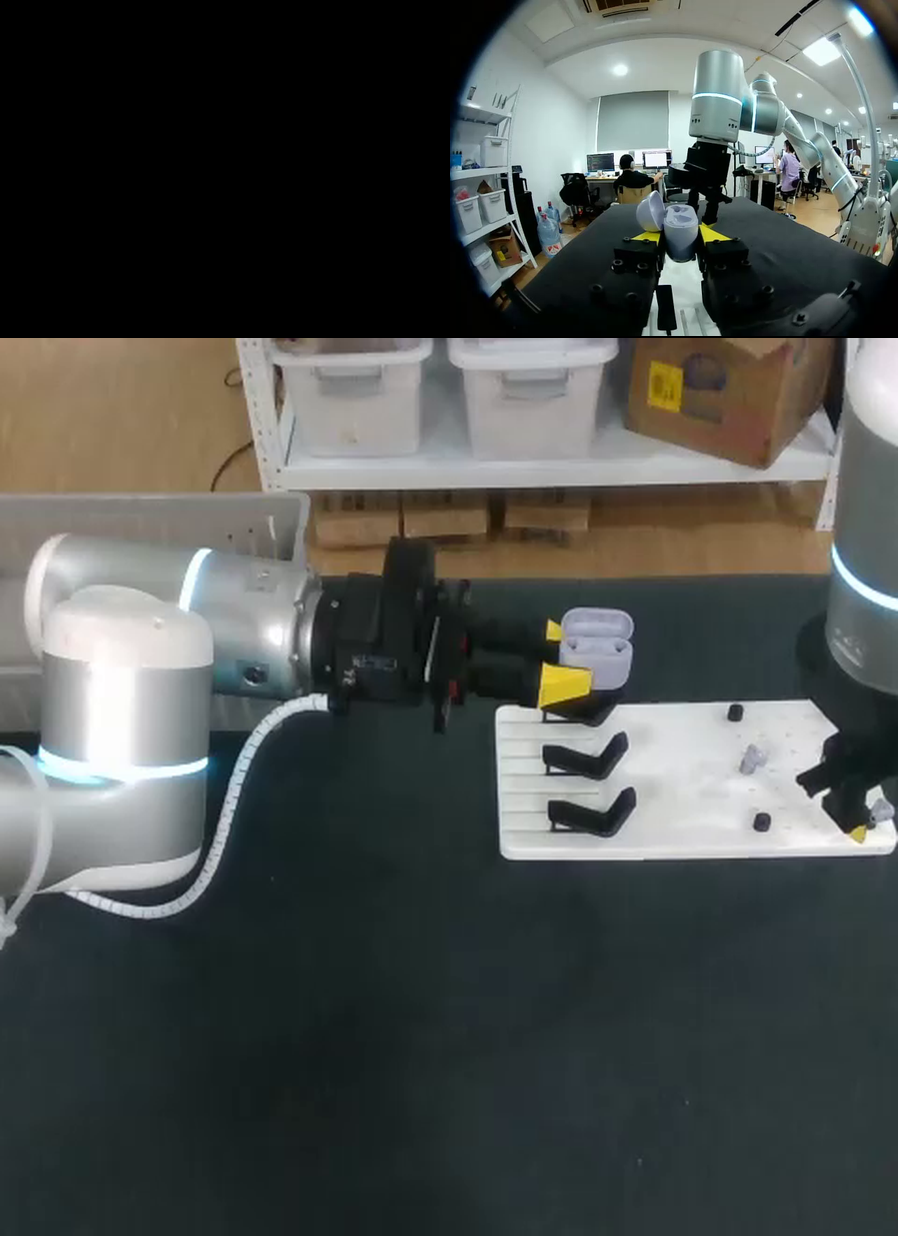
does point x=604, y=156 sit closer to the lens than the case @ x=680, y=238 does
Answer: no
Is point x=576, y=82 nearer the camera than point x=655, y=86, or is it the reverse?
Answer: point x=576, y=82
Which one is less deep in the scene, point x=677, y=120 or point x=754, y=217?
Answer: point x=754, y=217
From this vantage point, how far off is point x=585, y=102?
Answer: 8.1 feet
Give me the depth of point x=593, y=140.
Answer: 9.0 feet
